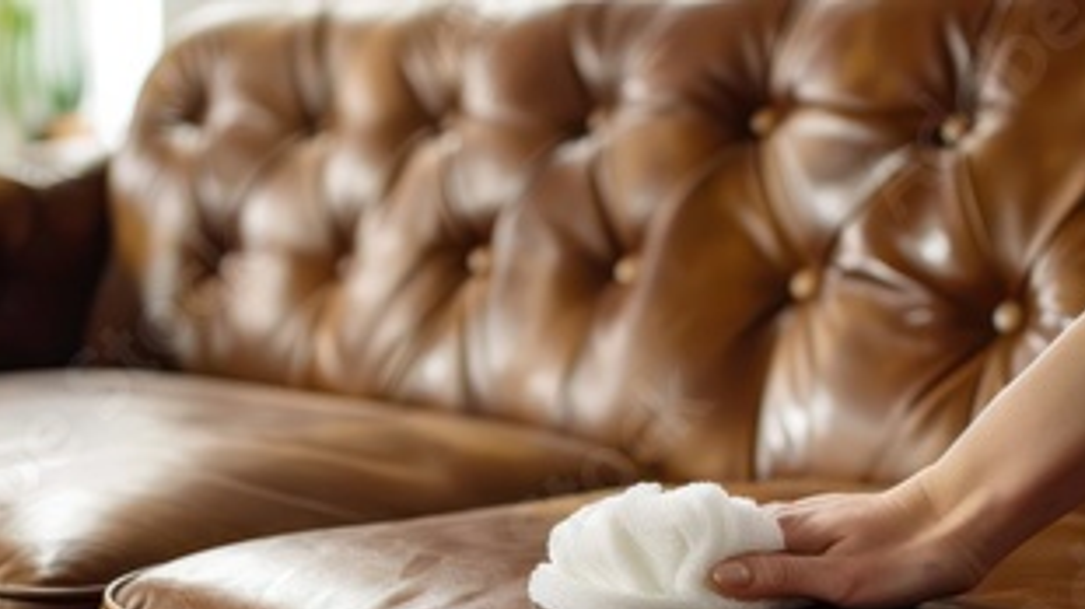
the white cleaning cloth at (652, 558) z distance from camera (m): 1.61
